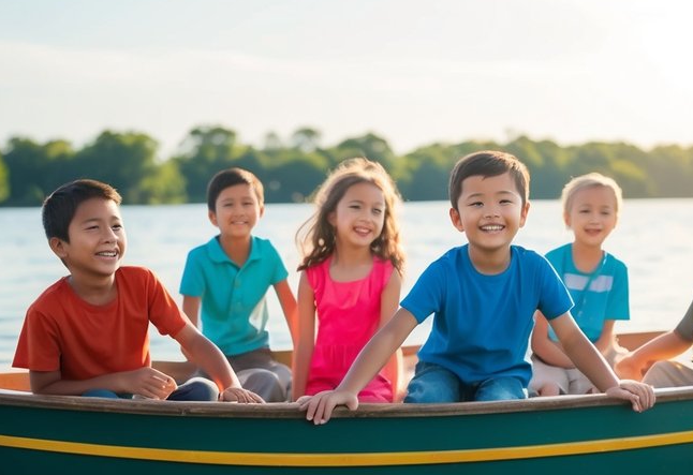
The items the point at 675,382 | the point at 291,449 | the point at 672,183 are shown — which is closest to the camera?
the point at 291,449

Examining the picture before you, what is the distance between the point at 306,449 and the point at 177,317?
2.55 feet

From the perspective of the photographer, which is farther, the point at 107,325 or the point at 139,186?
the point at 139,186

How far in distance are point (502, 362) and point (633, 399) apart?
55 cm

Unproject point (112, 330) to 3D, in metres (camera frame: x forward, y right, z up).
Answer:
(4.28, -0.89, -0.36)

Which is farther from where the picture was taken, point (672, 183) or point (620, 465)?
point (672, 183)

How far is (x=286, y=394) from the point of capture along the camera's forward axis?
5001mm

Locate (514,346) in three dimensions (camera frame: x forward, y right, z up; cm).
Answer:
(434, 67, -44)

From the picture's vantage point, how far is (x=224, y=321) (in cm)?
556

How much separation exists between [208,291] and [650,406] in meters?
2.35

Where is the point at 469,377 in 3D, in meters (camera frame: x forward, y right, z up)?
(4.36, 0.49, -0.57)

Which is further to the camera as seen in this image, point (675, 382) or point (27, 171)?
point (27, 171)

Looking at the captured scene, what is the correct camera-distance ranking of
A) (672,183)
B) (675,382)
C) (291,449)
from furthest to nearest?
(672,183), (675,382), (291,449)

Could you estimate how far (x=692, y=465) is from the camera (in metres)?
4.54

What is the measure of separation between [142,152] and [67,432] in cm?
6454

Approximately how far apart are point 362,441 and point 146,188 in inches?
2480

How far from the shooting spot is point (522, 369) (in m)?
4.40

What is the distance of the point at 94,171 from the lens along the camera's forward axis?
66.3 meters

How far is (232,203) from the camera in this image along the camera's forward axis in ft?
17.8

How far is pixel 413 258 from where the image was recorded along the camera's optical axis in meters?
21.0

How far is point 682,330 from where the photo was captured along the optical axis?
5133 millimetres

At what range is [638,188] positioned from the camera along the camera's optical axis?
62.6 meters

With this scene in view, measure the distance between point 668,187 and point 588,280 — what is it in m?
60.4
